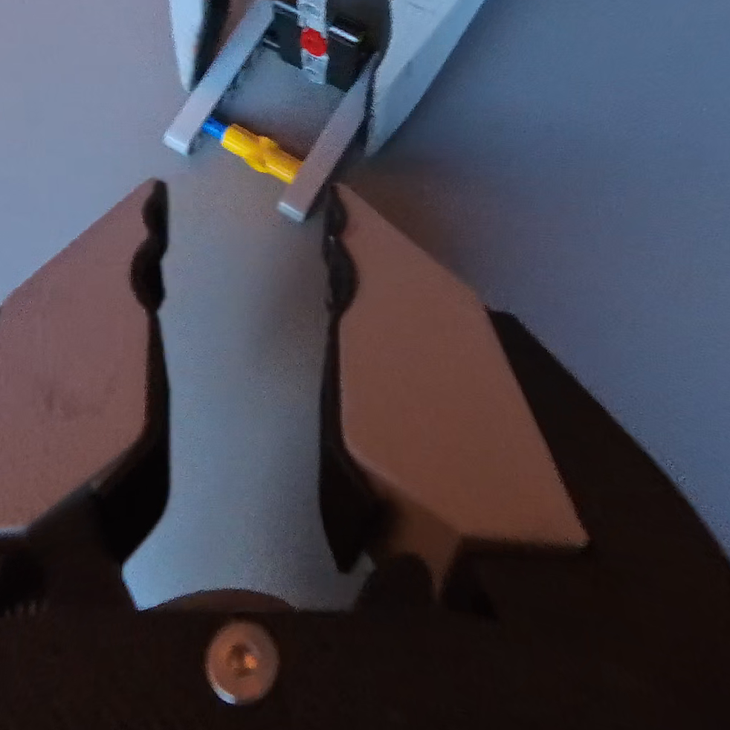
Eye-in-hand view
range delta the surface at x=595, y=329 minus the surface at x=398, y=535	98 mm
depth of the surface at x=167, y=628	55 mm
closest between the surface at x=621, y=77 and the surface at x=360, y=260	The surface at x=360, y=260
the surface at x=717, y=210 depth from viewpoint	176 mm
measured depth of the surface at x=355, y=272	103 mm
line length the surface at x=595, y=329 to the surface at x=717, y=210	46 mm
